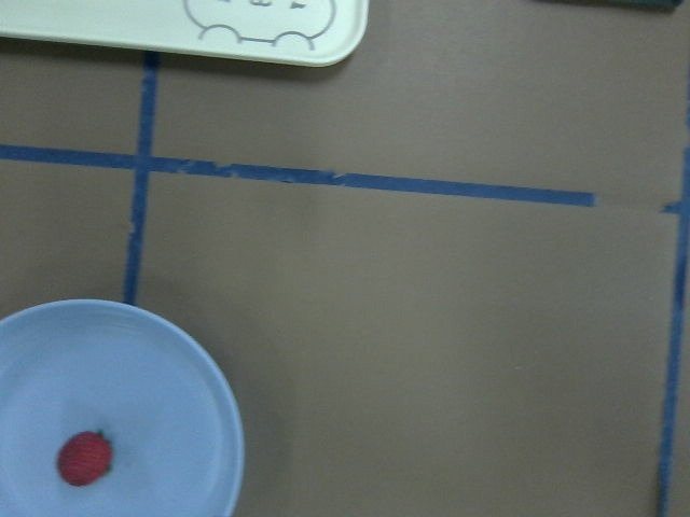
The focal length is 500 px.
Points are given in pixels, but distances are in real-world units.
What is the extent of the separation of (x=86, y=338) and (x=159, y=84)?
178 mm

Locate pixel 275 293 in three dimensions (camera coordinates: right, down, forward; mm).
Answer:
(-49, 26, 347)

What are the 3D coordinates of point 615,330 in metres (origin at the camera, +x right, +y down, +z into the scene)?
(0.197, 0.054, 0.366)

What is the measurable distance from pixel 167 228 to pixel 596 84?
1.070 ft

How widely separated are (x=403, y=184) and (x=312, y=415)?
0.573ft

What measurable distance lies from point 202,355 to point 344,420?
0.109 m

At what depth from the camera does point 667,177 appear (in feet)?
1.215

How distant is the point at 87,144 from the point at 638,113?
394 millimetres

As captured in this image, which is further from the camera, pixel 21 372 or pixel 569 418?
pixel 569 418

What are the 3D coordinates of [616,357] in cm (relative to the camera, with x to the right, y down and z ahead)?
(19.8, 7.4, 36.6)

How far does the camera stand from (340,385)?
35.0 centimetres

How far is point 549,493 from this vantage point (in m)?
0.360

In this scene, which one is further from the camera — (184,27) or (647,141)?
(647,141)

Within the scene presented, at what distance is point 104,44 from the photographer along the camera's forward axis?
332mm

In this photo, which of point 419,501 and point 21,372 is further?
point 419,501

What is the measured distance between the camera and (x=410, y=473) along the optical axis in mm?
353

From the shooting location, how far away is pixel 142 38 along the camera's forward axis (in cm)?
33.7

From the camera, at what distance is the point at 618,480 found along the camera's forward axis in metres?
0.365

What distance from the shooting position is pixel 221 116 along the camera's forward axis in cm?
34.5

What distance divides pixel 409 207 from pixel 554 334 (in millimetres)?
141

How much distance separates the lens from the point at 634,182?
0.368 meters
